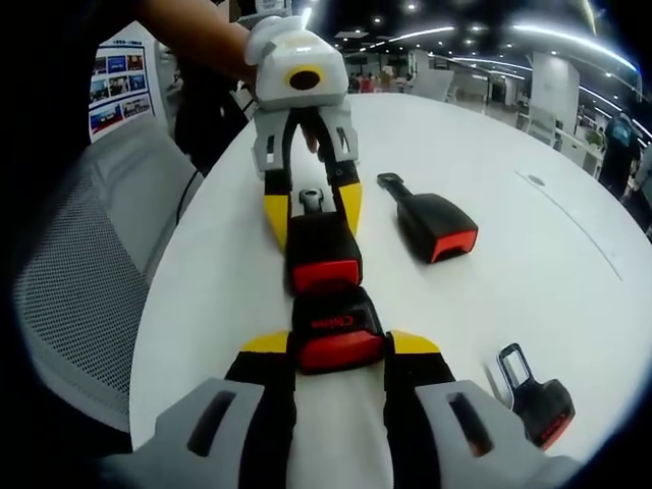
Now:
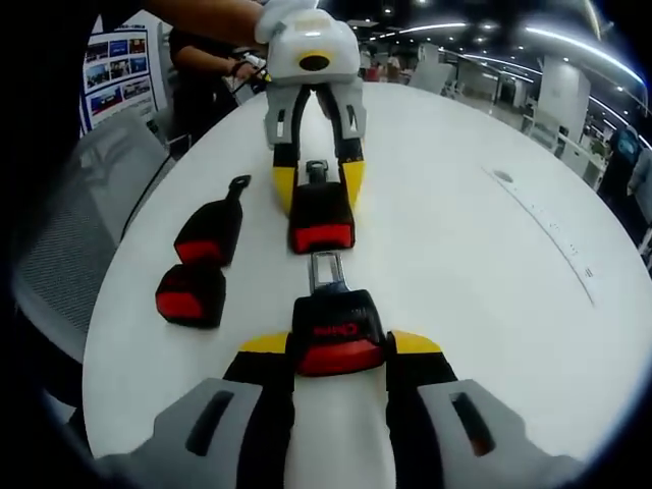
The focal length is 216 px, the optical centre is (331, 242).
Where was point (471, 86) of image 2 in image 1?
[462, 88]
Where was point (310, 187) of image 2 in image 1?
moved
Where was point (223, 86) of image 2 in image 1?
[232, 100]
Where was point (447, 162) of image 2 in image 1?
[489, 169]
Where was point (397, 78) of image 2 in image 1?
[391, 88]
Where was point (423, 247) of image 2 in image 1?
[510, 245]
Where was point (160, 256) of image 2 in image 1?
[236, 281]
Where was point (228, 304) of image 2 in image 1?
hidden
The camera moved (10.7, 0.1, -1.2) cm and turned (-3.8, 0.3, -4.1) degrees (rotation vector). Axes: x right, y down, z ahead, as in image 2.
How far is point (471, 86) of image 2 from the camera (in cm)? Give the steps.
Same point in image 1: (462, 88)
Lens distortion: too large to triangulate
Depth by eye ~ 284.5 cm
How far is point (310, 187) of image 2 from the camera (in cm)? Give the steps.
Same point in image 1: it moved, so can't triangulate
Depth by eye ~ 20.6 cm
